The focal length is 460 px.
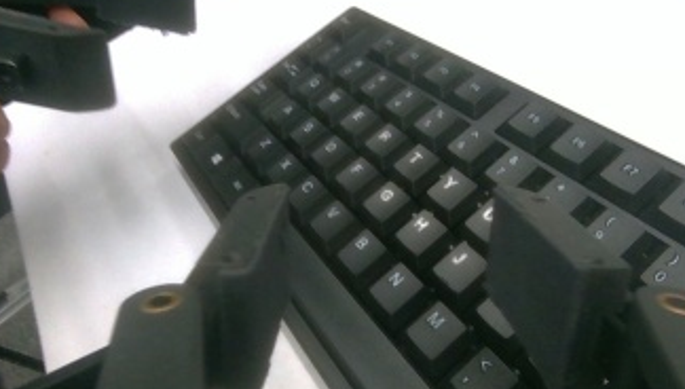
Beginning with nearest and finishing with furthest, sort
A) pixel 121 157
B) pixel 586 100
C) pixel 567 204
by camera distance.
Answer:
pixel 567 204 → pixel 586 100 → pixel 121 157

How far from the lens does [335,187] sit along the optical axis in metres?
0.185

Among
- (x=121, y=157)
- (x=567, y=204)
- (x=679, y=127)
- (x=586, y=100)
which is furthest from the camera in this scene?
(x=121, y=157)

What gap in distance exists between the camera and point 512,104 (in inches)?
7.04

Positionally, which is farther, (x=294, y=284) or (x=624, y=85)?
(x=624, y=85)

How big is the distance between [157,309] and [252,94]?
185 mm

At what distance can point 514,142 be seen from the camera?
16.9cm

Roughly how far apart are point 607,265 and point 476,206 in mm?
92

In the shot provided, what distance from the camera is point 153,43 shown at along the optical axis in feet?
1.112

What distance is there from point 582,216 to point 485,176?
0.111ft

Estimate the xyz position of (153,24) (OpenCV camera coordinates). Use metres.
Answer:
(-0.076, -0.068, 0.183)

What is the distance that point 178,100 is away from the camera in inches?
11.17

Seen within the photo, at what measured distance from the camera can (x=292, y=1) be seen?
0.310m

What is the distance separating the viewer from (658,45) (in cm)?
19.2

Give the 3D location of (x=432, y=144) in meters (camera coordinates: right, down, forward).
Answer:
(0.035, -0.019, 0.180)

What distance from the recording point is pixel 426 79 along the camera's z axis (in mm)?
200

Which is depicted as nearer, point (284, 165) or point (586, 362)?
point (586, 362)

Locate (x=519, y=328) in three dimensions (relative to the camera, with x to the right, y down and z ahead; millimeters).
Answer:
(33, 25, 86)

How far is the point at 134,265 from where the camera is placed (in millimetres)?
216

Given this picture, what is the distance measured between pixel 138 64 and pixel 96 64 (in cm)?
21.7

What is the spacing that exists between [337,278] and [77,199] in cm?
17.7

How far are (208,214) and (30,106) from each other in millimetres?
218

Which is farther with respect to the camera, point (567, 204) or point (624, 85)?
point (624, 85)
